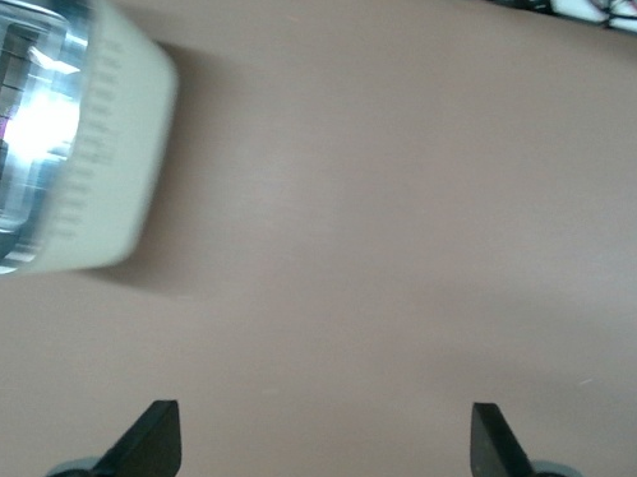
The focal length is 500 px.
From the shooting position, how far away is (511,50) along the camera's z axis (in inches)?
20.62

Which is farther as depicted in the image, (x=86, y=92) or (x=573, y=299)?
(x=573, y=299)

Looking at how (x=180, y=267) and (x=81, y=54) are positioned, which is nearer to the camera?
(x=81, y=54)

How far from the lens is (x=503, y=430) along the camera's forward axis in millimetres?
125

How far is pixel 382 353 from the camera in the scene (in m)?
0.53

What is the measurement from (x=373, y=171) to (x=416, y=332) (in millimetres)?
181

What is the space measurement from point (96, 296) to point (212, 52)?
0.981 feet

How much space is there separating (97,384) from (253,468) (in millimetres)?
197

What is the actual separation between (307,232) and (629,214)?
13.80 inches

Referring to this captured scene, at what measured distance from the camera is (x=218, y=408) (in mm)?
550

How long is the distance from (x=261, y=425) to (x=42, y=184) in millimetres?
326

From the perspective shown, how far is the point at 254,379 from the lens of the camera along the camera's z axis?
54.6cm

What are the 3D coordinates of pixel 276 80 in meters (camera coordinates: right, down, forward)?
(-0.045, -0.173, 0.549)

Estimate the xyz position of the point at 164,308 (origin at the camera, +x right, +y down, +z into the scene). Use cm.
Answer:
(-16.9, 7.7, 55.8)

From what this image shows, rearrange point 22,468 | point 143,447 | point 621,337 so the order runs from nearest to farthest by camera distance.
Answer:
1. point 143,447
2. point 621,337
3. point 22,468

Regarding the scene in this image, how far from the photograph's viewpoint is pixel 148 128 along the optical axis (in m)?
0.51

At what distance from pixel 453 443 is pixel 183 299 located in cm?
33.5

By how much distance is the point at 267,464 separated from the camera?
21.41 inches

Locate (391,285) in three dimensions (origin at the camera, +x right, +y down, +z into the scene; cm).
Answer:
(7.9, 5.1, 53.3)

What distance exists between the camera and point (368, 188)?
21.16 inches

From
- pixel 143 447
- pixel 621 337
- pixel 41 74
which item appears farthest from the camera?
pixel 621 337

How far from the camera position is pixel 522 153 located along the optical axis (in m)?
0.52

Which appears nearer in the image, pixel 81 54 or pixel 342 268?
pixel 81 54
